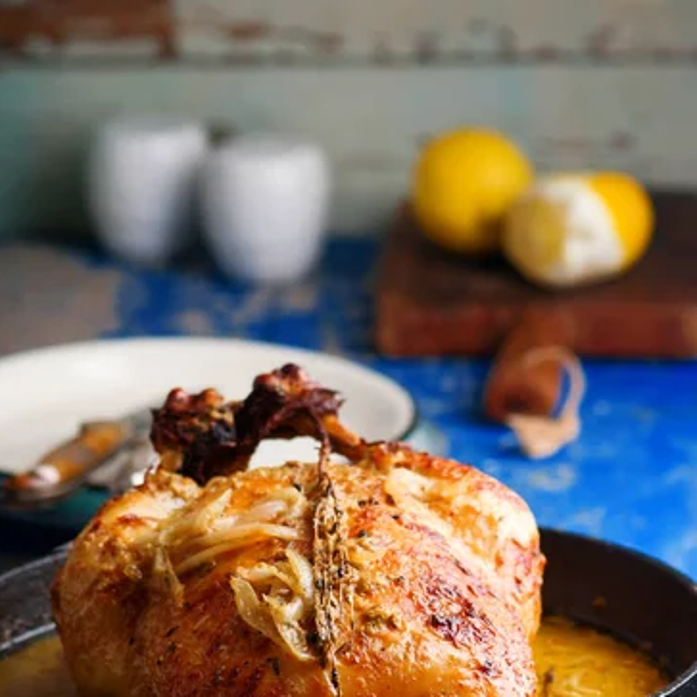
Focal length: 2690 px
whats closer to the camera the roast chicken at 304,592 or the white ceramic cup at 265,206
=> the roast chicken
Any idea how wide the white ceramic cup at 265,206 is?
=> roughly 0.09 m
